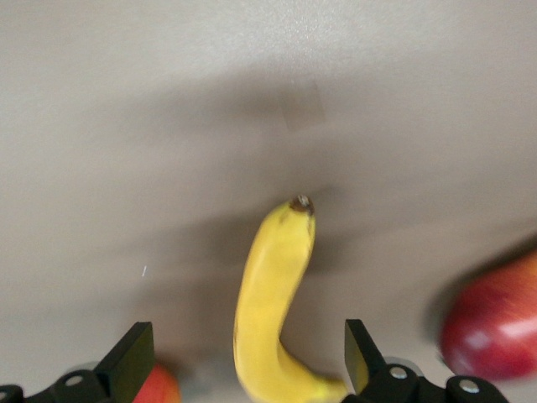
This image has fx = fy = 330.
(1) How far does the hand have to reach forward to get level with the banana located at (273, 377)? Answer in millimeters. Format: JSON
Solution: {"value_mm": 75}
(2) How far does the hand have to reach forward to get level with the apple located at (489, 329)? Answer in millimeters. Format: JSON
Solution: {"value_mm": 41}
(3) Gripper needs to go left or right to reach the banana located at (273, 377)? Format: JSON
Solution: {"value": "right"}
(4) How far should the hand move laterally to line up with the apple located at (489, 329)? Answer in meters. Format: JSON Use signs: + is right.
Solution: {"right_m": 0.151}
